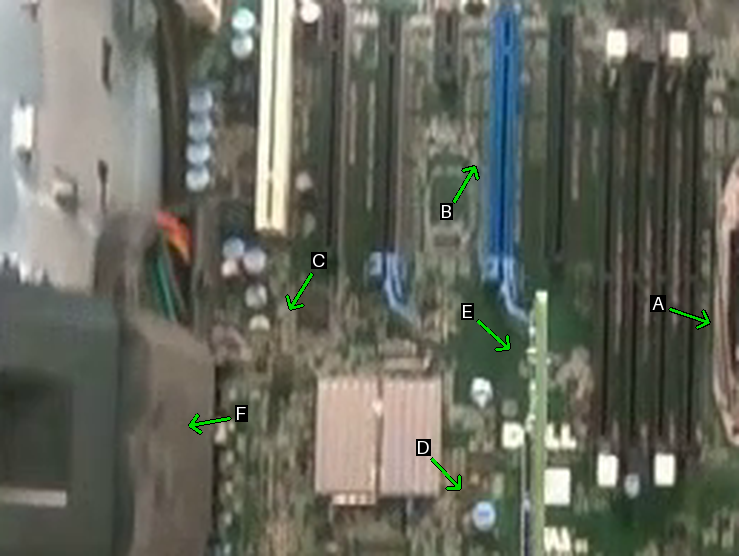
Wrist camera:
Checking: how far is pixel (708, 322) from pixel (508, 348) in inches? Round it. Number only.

3

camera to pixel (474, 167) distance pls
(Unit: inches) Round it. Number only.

16

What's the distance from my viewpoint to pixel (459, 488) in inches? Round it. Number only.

16

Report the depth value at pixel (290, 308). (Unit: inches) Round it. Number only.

16

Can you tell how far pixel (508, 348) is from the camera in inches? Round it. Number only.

16

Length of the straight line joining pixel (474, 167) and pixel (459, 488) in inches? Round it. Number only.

5

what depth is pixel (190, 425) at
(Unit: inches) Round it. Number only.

14

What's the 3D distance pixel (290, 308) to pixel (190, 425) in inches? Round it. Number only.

3

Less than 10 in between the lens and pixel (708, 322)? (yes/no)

no

